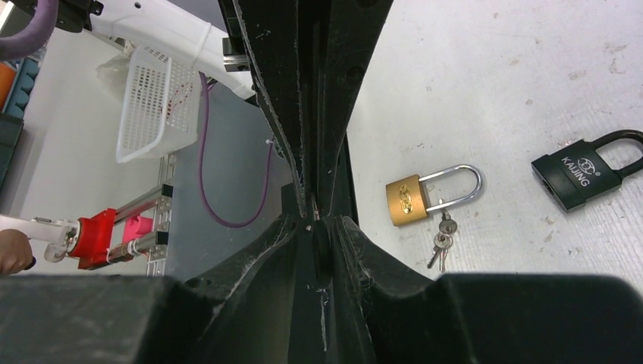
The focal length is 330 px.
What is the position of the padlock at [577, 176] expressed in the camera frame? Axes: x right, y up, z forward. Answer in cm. 23.8, 0.5, 30.0
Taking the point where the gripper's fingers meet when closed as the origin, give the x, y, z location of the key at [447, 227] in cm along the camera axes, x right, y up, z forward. 15.4, -3.5, 23.5
